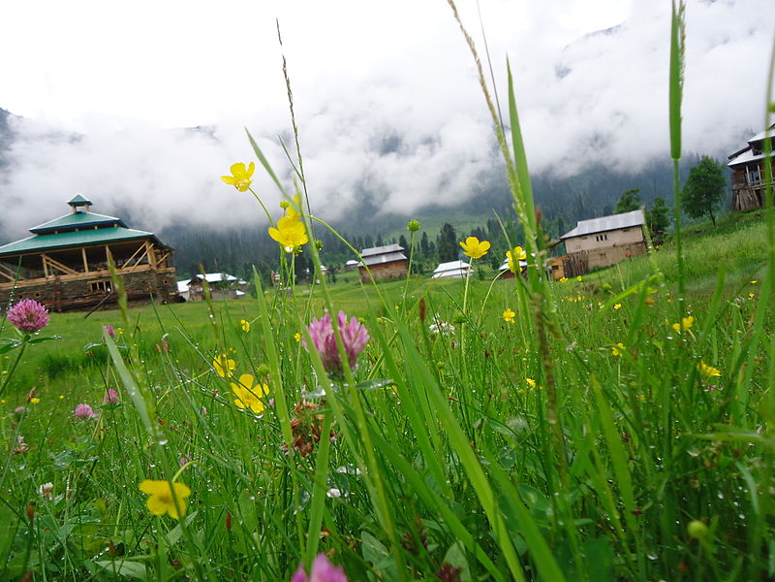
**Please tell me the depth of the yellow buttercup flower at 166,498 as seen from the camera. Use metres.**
0.245

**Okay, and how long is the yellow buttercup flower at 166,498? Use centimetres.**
2.3

